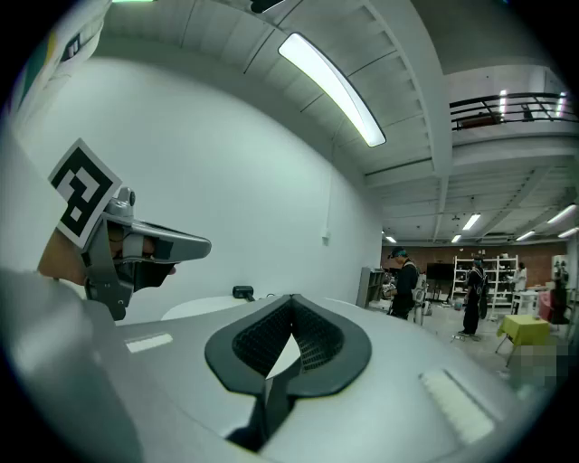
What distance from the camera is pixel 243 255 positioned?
85.0 cm

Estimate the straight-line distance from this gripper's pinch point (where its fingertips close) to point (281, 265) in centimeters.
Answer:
95.2

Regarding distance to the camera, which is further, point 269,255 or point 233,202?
point 269,255

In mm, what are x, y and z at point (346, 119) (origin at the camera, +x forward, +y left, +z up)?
(1254, -622, 1252)

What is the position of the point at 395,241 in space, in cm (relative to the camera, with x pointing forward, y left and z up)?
(421.3, -374.9, -46.2)

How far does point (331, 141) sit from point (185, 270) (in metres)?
2.01

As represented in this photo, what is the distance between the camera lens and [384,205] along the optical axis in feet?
9.80

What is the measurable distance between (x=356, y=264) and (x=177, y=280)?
1.99 metres

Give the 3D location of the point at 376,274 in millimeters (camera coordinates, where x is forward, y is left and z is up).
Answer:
(2031, -1440, -769)

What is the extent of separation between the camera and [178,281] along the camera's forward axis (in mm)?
596

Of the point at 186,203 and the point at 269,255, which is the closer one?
the point at 186,203

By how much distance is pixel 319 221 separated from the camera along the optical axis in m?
1.33

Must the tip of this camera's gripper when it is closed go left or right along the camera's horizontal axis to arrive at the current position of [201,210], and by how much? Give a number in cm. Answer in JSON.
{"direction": "left", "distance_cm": 51.5}

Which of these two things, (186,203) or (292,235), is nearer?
(186,203)

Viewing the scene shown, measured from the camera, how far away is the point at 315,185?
1312 mm

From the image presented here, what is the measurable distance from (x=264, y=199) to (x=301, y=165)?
0.54m

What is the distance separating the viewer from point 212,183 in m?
0.74

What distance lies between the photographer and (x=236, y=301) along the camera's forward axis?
698 mm

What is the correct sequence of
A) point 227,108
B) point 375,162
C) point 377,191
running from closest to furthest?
point 227,108 → point 375,162 → point 377,191

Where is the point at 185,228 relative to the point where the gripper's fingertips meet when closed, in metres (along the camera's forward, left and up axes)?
(0.534, 0.581, 0.057)

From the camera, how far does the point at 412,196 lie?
232.0 centimetres

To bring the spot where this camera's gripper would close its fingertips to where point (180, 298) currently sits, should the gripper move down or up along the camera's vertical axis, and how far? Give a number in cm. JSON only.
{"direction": "down", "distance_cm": 33.7}

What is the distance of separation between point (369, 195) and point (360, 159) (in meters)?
0.71

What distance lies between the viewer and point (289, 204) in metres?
1.10

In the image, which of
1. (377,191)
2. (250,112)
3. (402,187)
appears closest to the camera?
(250,112)

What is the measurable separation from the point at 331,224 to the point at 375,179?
4.698ft

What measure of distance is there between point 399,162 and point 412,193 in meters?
1.10
